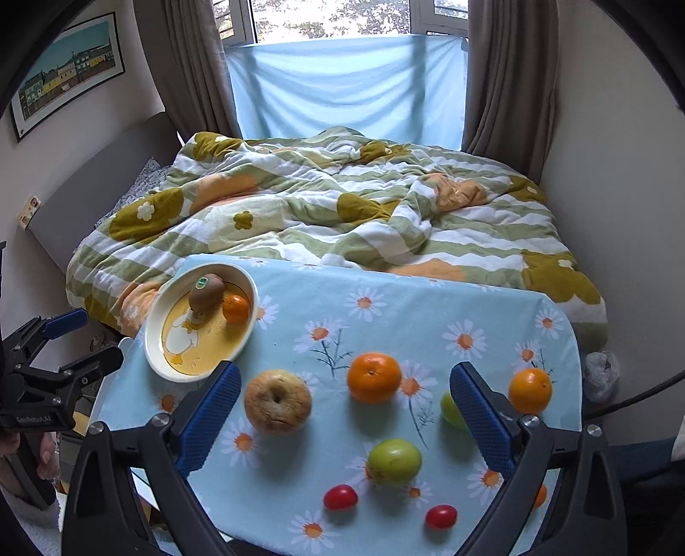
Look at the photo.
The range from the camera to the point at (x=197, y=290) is 13.6in.
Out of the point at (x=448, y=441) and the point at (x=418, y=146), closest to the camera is the point at (x=448, y=441).
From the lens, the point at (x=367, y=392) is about 9.9in away.
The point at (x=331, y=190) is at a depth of 30.4in.
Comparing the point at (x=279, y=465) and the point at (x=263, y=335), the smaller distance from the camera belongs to the point at (x=279, y=465).
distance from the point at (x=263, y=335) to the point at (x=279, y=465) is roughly 6.8in
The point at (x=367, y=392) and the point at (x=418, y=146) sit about 45.4in from each other.
